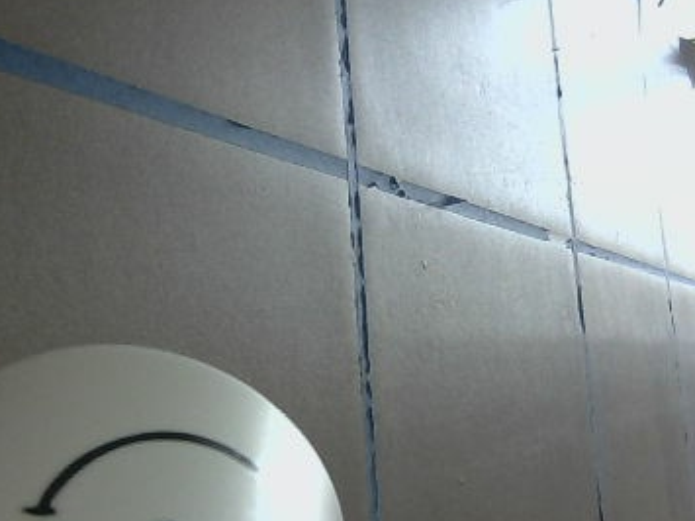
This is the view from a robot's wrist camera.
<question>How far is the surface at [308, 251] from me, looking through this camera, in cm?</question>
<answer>41.0 cm.</answer>
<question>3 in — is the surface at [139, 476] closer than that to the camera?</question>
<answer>No.</answer>
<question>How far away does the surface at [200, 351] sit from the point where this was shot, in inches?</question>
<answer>13.1 in.</answer>
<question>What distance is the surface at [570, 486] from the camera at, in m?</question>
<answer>0.703 m.</answer>
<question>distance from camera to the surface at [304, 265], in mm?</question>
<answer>405 mm.</answer>
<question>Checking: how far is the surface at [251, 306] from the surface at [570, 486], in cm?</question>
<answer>42.2 cm.</answer>
